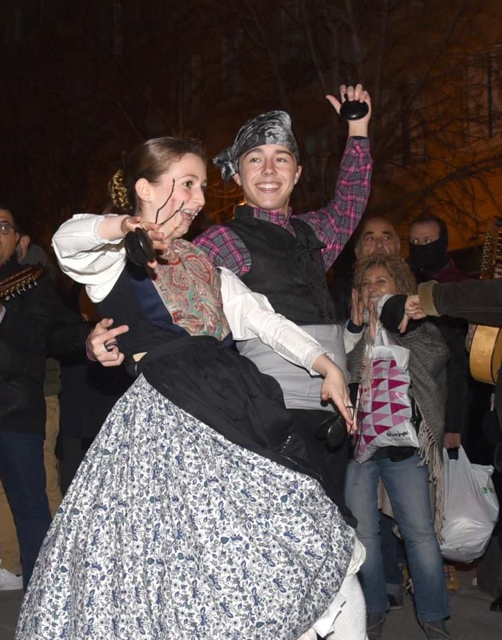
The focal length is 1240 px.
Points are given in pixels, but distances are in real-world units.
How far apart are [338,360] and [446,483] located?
2.86 m

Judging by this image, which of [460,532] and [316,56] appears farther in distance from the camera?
[316,56]

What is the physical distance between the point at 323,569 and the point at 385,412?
286cm

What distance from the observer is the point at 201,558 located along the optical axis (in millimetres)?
3543

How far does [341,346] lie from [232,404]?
88 cm

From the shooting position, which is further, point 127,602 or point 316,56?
point 316,56

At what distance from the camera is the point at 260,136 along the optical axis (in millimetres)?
4510

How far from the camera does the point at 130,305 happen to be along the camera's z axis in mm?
3816

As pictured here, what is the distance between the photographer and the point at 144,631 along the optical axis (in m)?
3.56

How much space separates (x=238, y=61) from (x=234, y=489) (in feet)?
57.9

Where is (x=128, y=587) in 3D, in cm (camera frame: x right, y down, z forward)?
(-36, 79, 361)

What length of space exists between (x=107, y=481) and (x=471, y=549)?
147 inches

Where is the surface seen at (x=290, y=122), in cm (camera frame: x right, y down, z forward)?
(15, -73, 463)

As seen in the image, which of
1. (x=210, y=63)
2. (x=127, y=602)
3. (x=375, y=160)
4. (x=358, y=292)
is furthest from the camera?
(x=210, y=63)

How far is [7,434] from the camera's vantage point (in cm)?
702

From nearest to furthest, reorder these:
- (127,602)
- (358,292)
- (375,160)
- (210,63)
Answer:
(127,602) → (358,292) → (375,160) → (210,63)

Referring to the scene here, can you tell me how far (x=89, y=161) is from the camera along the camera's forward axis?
97.9ft

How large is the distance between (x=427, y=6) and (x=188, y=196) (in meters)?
16.7

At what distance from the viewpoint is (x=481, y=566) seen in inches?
309

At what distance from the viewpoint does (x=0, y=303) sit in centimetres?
704

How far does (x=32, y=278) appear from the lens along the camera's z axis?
7044mm

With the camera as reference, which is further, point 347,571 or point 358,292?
point 358,292

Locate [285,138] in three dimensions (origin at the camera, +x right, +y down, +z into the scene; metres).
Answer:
(0.12, -0.66, 4.53)
